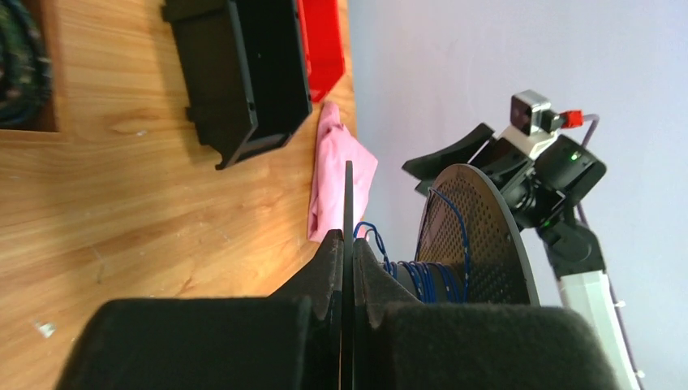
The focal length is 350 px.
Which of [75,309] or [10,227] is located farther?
[75,309]

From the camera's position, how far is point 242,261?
420 mm

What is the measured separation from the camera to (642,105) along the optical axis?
645 millimetres

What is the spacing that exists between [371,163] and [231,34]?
18.94 inches

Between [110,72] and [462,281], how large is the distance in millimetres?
300

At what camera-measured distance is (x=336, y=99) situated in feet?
2.205

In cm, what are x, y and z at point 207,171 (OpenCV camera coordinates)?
(-15.1, -2.8, 36.8)

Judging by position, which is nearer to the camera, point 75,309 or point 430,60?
point 75,309

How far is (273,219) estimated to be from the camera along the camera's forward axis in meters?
0.478

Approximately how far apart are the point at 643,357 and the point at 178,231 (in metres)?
0.926

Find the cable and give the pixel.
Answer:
(422, 276)

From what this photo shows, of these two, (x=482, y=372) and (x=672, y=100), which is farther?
(x=672, y=100)

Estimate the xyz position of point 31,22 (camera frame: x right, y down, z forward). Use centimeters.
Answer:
(-17.2, -9.5, 18.7)

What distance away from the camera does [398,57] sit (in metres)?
0.791

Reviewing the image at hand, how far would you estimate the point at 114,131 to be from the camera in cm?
27.7

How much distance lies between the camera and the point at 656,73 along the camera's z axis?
0.628m

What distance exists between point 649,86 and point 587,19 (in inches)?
6.56

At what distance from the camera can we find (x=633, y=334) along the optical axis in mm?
728
